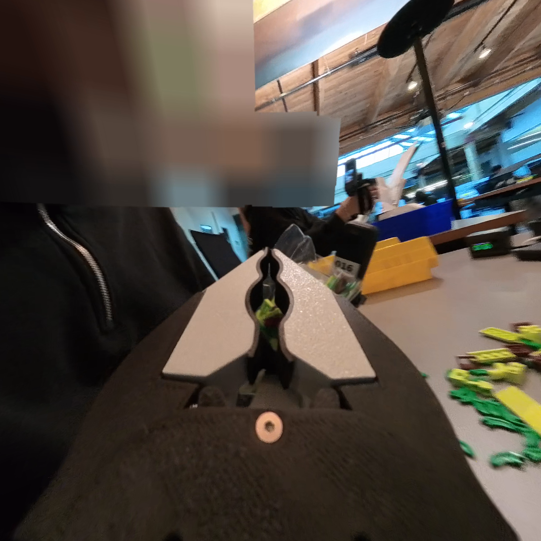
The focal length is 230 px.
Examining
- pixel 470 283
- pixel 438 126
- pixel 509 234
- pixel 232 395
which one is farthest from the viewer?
pixel 438 126

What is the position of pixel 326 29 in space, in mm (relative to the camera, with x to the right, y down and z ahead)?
(500, -2149, 2021)

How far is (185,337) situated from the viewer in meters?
0.075

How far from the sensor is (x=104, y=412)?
56mm

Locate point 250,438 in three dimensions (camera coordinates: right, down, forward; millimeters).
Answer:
(-4, 36, 48)

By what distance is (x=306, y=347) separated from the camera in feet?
0.238

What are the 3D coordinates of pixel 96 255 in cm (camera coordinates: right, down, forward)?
(-17.2, -1.5, 22.5)

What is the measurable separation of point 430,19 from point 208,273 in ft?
6.625

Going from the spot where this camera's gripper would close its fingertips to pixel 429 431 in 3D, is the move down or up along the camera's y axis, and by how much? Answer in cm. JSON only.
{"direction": "down", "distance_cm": 5.2}

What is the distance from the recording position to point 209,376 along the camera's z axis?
0.209 ft

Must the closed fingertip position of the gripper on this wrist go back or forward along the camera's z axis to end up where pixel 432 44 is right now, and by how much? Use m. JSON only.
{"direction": "forward", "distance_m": 3.702}

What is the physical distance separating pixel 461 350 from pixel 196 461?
31.6 cm

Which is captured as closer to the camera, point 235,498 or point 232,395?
point 235,498

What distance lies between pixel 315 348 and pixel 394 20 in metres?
2.020

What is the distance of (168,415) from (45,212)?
0.239 meters

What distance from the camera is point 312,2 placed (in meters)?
1.956

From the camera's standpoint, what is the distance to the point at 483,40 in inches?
161.64

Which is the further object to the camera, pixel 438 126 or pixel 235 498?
pixel 438 126

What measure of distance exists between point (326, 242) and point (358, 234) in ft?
1.821

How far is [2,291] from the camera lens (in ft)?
0.495

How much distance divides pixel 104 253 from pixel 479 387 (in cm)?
37.0

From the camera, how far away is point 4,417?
0.130 metres

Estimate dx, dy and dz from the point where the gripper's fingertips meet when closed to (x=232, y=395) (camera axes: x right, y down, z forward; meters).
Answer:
(-0.013, 0.055, -0.078)

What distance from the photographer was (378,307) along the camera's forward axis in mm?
458

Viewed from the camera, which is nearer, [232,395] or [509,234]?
[232,395]

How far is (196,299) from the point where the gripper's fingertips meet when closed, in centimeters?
7.3

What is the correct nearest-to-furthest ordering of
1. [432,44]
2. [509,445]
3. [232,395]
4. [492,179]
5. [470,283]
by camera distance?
[232,395]
[509,445]
[470,283]
[492,179]
[432,44]
